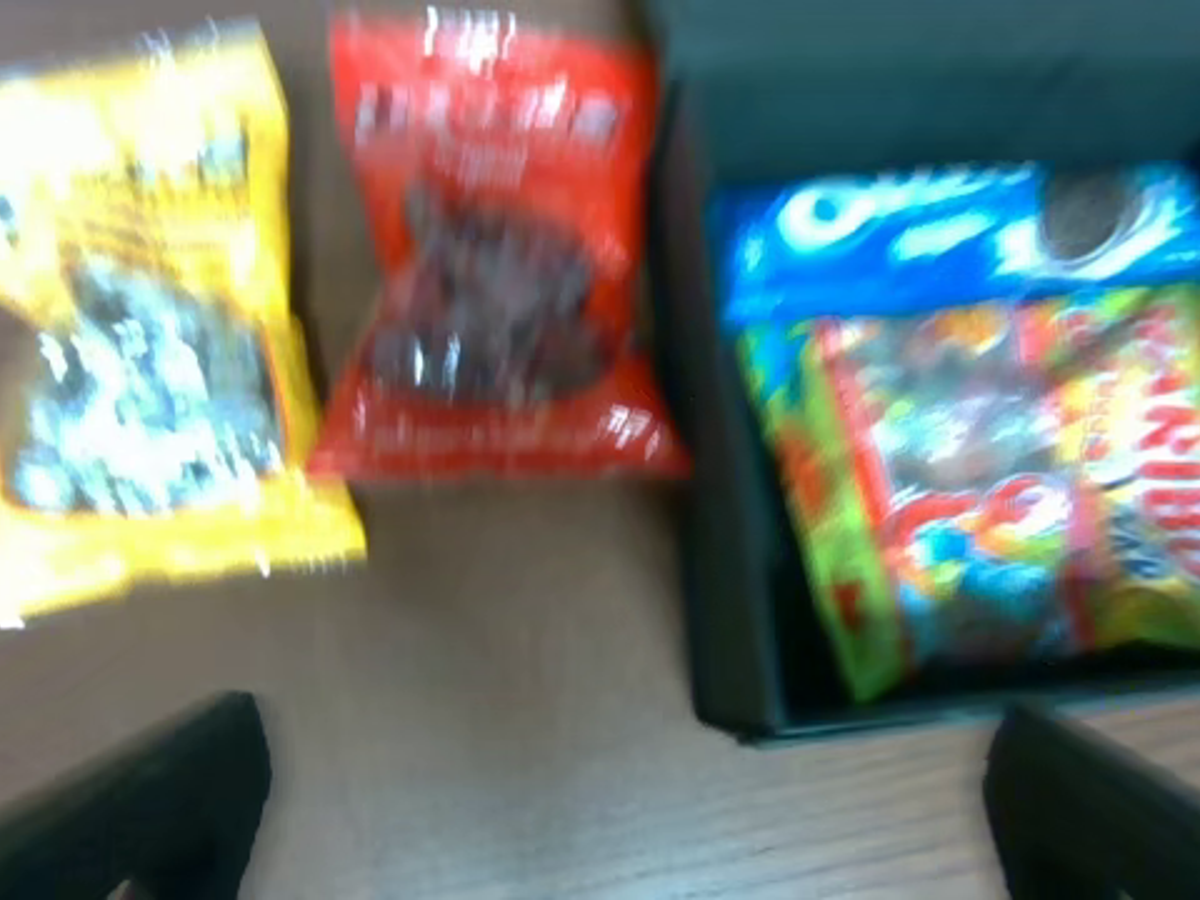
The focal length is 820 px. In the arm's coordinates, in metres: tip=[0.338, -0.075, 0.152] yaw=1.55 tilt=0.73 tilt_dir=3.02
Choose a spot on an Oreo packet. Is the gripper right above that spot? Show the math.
Oreo packet: at (928, 238)
Spot straight below the gripper: (569, 700)
Error right in the picture: about 0.114 m
Error up in the picture: about 0.147 m
Picture right, in the arm's axes = (cos(yaw), sin(yaw)) = (cos(1.55), sin(1.55)) = (0.021, 1.000)
Picture up, in the arm's axes = (-sin(yaw), cos(yaw)) = (-1.000, 0.021)
Move = error right * picture right + error up * picture up = 0.114 * (0.021, 1.000) + 0.147 * (-1.000, 0.021) = (-0.145, 0.117) m
Goal = tip + move = (0.338, -0.075) + (-0.145, 0.117) = (0.193, 0.042) m
Length of the move = sqrt((-0.145)^2 + 0.117^2) = 0.186 m
Lined up (within 0.02 m)? 0.186 >= 0.02, so no
